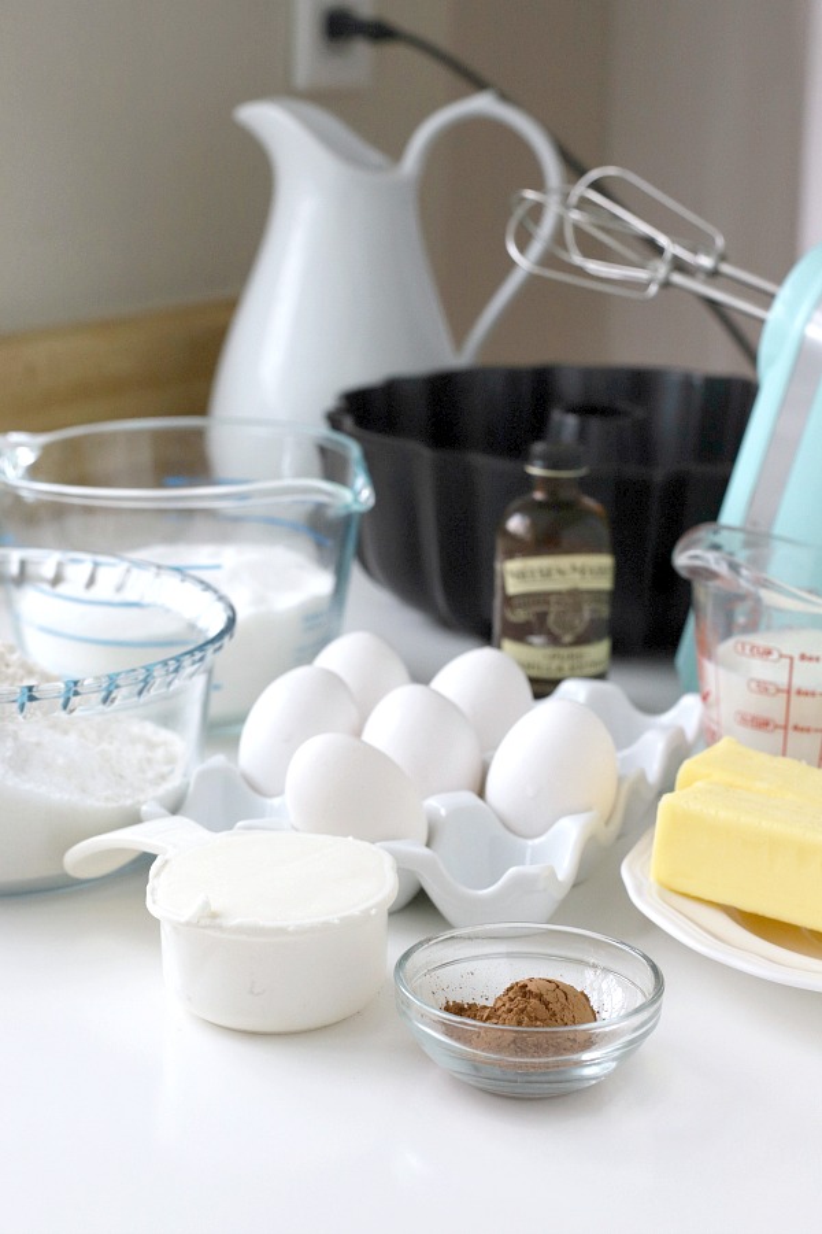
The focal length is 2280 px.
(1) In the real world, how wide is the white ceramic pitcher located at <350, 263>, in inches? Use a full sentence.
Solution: The true width of the white ceramic pitcher located at <350, 263> is 9 in.
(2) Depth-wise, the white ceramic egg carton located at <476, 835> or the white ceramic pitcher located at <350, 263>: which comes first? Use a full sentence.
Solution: Comparing the white ceramic egg carton located at <476, 835> and the white ceramic pitcher located at <350, 263>, the smaller distance from the camera belongs to the white ceramic egg carton.
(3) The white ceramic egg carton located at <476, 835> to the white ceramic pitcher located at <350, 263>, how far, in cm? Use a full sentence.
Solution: As the crow flies, the white ceramic egg carton located at <476, 835> to the white ceramic pitcher located at <350, 263> is 49 cm.
